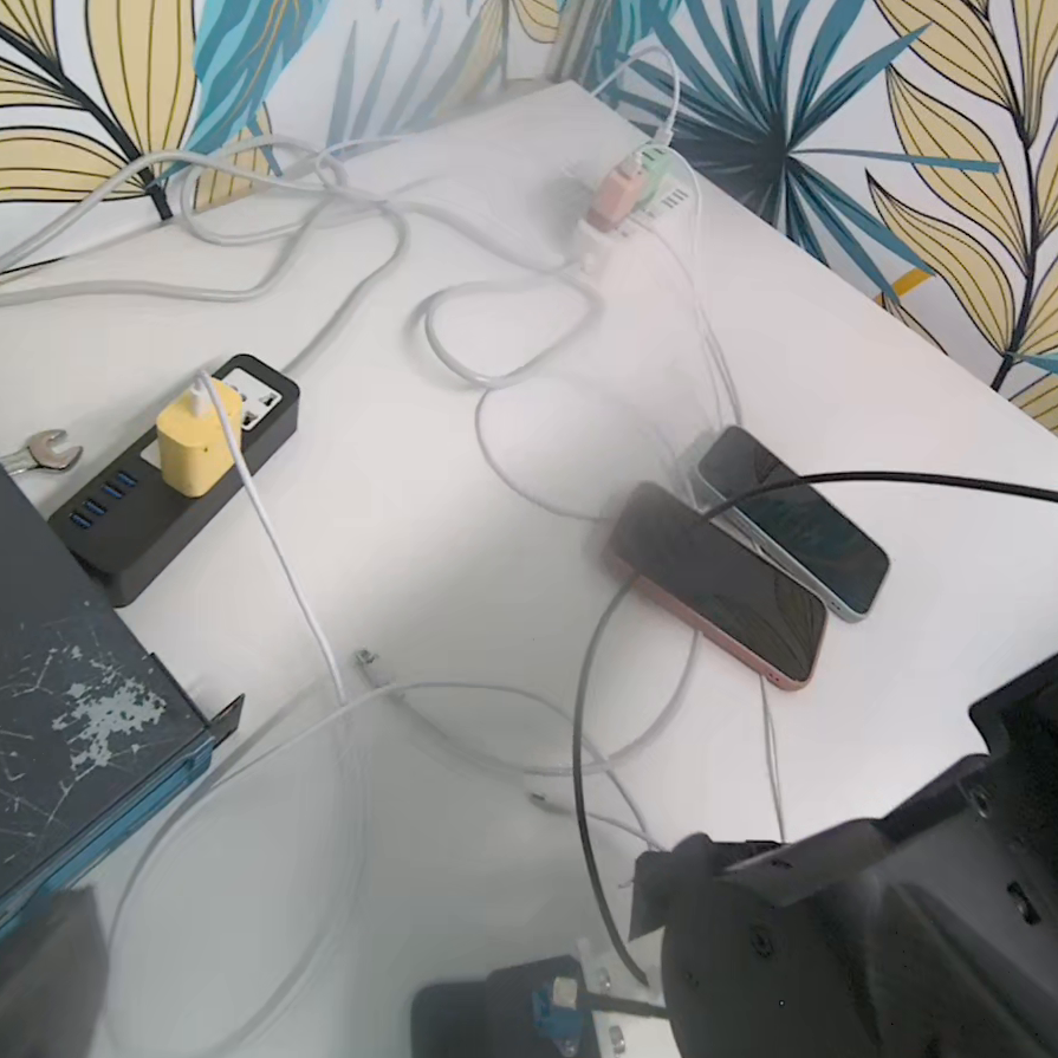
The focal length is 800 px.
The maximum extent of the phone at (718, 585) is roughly 147 millimeters.
